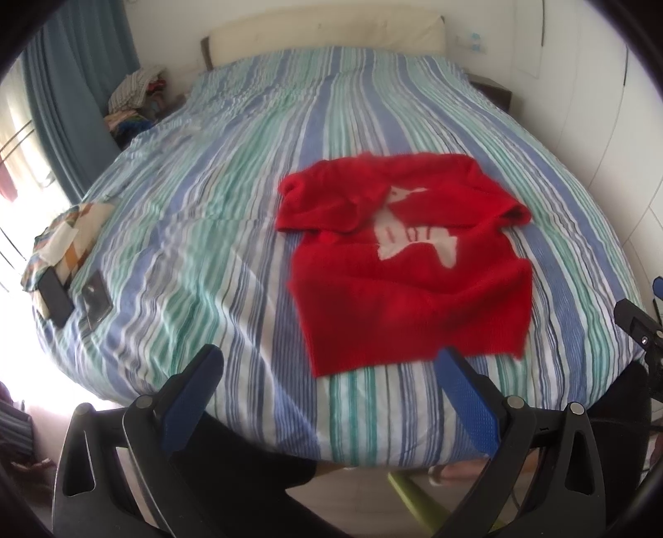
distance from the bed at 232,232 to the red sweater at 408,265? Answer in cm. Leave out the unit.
28.0
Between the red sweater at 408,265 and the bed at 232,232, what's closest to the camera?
red sweater
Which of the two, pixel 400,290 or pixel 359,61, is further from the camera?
pixel 359,61
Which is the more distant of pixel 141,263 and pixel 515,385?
pixel 141,263
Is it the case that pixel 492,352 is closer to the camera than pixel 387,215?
yep
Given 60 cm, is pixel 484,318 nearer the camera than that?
yep
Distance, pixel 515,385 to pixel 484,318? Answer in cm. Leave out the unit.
9.7
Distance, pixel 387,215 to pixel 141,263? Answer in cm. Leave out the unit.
44.7
